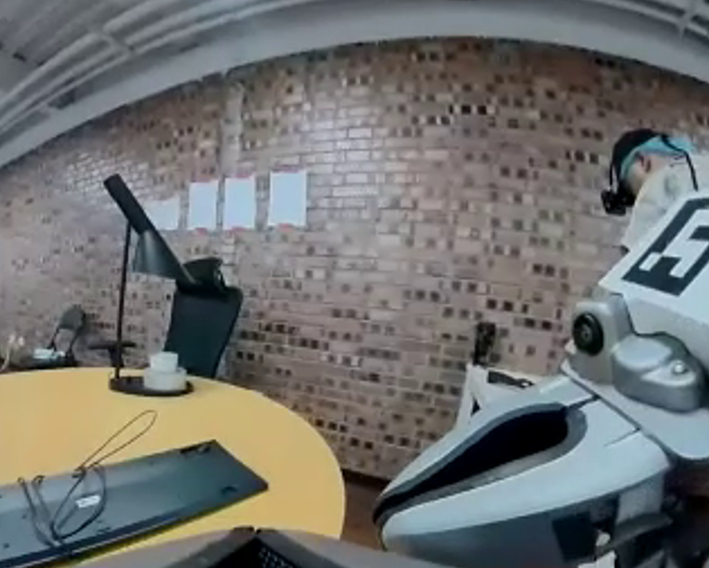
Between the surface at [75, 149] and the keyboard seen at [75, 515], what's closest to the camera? keyboard seen at [75, 515]
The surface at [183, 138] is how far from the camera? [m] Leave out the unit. 2.04
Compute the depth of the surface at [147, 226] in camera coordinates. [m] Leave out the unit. 0.71
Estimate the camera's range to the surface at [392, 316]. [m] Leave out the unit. 1.75
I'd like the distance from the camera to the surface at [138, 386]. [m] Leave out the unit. 0.66
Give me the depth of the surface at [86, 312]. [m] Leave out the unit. 2.17
